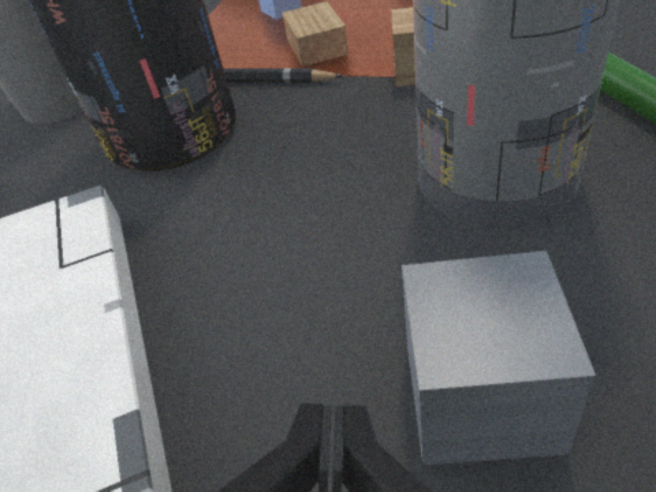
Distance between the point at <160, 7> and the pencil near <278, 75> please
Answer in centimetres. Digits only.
10.3
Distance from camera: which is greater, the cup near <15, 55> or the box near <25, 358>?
cup
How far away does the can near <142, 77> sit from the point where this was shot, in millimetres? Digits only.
258
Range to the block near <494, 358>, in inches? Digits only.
5.7
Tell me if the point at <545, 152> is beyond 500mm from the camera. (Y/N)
N
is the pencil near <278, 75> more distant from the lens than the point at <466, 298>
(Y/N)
Y
